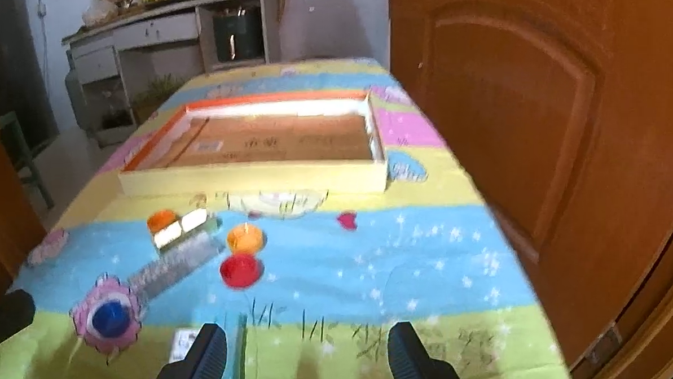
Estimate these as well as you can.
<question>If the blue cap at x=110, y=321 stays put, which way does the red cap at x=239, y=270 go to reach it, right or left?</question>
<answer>Left.</answer>
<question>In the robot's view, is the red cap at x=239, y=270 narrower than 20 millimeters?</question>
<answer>Nope.</answer>
